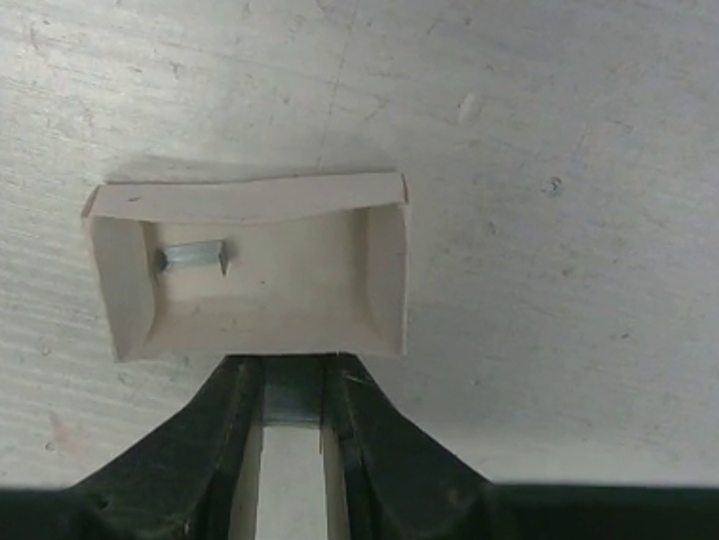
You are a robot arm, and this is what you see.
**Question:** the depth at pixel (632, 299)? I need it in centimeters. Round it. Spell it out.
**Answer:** fourteen centimetres

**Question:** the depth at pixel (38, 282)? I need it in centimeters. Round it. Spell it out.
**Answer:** fourteen centimetres

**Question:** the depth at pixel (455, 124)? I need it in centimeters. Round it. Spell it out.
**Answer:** thirteen centimetres

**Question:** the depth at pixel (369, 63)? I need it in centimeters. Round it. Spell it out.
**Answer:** twelve centimetres

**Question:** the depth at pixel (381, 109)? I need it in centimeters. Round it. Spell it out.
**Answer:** twelve centimetres

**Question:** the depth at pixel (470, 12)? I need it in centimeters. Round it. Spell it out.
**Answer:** twelve centimetres

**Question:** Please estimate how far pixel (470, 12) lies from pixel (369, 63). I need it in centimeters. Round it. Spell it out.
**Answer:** two centimetres

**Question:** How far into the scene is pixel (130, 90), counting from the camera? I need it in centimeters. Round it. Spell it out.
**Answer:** twelve centimetres

